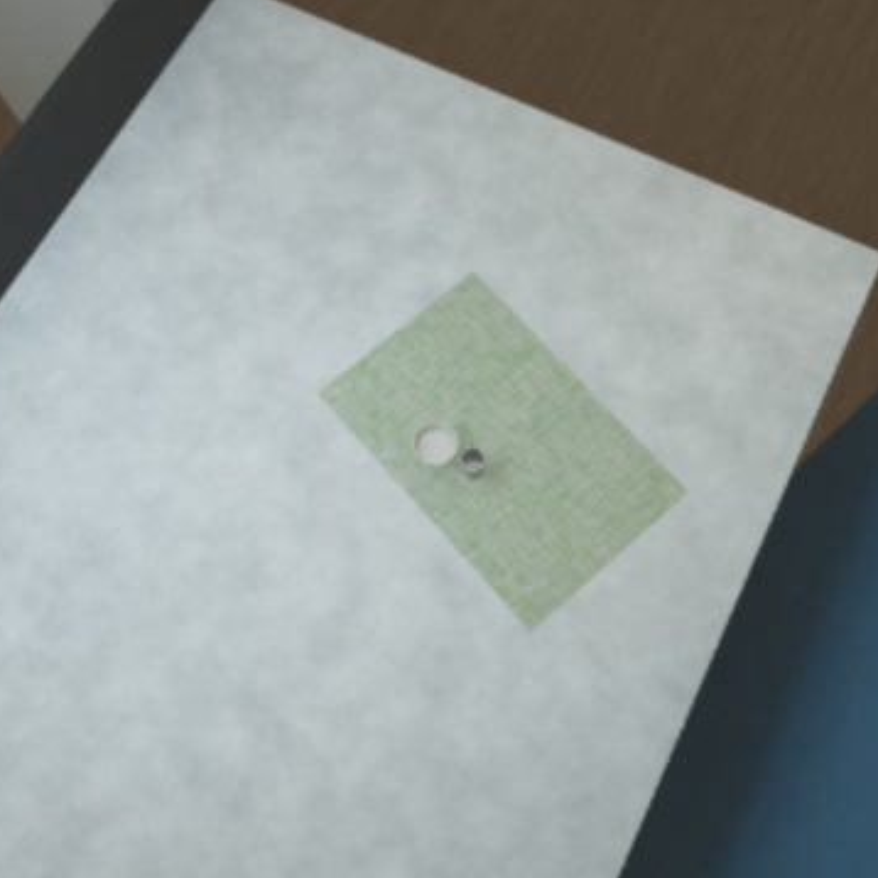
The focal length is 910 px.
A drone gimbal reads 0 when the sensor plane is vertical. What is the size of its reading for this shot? approximately 70 degrees
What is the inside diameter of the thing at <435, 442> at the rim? approximately 2.2 in
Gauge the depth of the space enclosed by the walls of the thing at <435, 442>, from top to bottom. approximately 0.7 in
